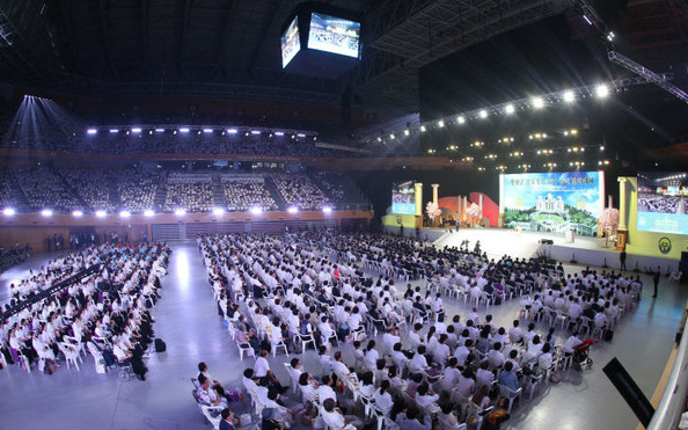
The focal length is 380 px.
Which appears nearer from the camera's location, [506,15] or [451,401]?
[451,401]

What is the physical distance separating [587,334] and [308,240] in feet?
63.2

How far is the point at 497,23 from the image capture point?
1767 centimetres

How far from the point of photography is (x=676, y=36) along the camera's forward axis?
1878 cm

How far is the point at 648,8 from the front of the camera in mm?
17076

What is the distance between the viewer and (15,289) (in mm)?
14305

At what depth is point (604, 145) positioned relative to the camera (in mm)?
20108

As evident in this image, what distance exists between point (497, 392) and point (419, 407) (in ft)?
6.84

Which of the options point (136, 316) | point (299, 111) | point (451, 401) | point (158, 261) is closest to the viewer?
point (451, 401)

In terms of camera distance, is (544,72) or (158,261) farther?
(158,261)

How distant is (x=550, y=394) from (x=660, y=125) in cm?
1914

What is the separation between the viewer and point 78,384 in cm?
834

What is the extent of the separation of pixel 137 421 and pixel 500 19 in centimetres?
1812

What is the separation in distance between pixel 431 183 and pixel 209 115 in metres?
23.1

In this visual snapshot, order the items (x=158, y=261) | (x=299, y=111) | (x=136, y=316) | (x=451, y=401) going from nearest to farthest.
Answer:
1. (x=451, y=401)
2. (x=136, y=316)
3. (x=158, y=261)
4. (x=299, y=111)

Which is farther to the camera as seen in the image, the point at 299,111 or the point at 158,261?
the point at 299,111

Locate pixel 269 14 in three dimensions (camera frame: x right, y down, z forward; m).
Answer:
(-5.06, -13.59, 25.90)

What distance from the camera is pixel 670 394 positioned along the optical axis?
121cm

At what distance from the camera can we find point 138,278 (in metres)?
15.0

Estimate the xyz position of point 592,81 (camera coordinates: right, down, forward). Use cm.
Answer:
(928, -498, 1427)

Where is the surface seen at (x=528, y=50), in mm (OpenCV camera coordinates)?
(7706, -6863, 15936)

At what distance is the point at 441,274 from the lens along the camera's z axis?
52.0 ft

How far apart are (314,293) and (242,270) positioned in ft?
15.4
